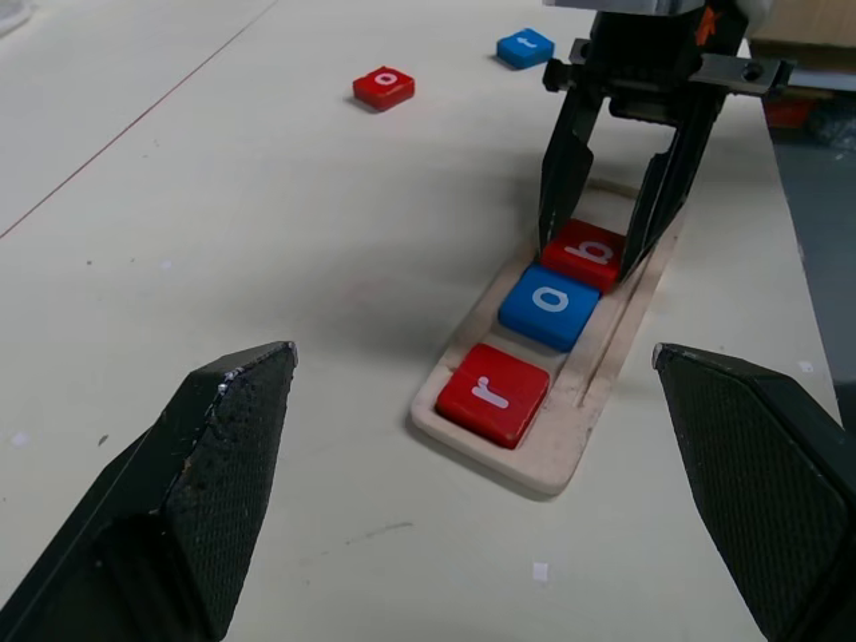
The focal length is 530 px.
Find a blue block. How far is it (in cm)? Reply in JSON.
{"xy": [549, 306], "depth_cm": 22.1}
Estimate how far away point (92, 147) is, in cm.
33.4
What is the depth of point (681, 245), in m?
0.260
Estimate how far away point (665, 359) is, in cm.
10.3
